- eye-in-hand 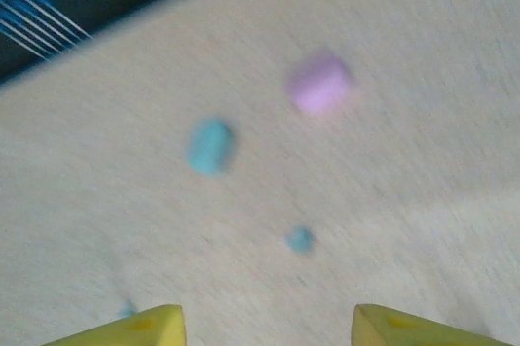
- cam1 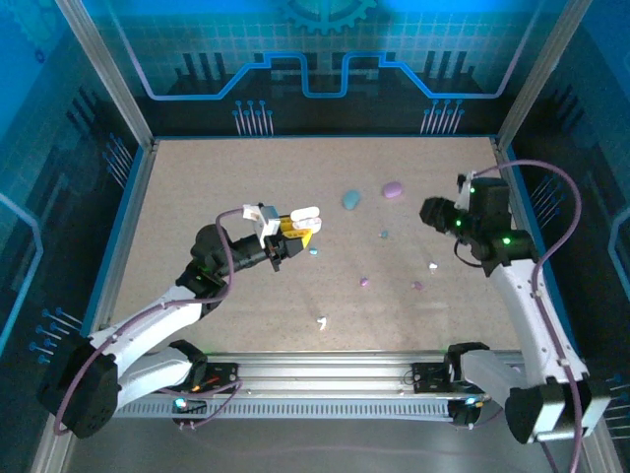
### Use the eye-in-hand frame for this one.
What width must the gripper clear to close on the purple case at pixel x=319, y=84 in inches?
~2.3 inches

